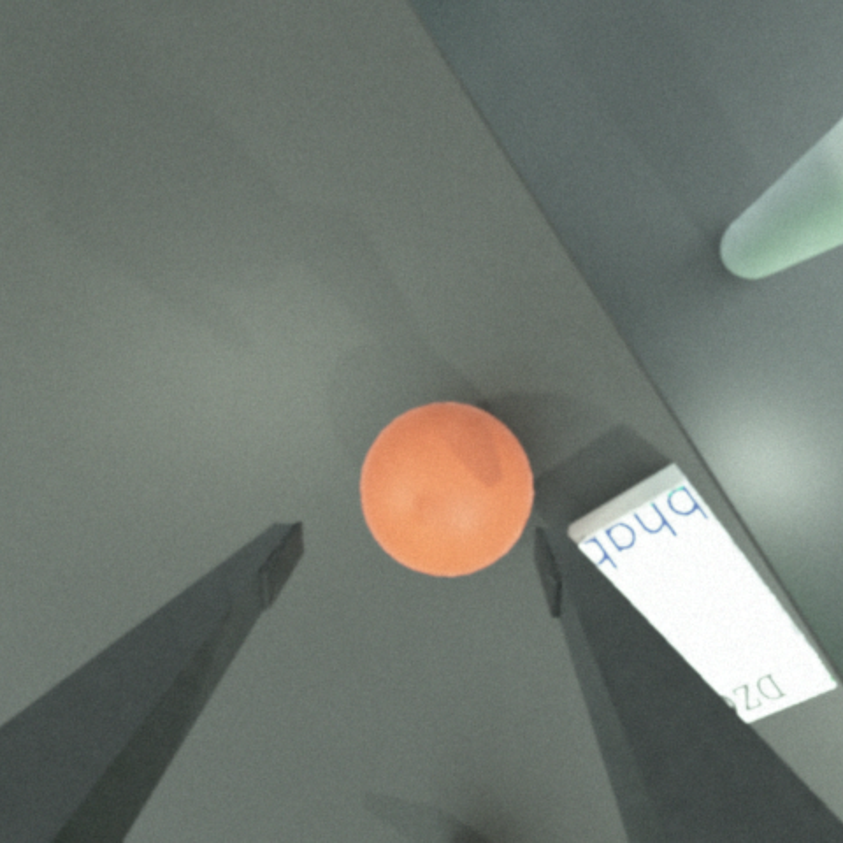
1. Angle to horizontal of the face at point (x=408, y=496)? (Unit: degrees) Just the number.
10
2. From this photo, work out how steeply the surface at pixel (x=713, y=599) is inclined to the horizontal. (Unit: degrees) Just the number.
0
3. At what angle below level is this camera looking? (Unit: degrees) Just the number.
69
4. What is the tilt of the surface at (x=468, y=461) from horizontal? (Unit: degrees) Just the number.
43
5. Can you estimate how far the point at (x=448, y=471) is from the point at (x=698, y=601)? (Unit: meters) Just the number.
0.101
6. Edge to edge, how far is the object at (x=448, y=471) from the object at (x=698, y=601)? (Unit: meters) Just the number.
0.018
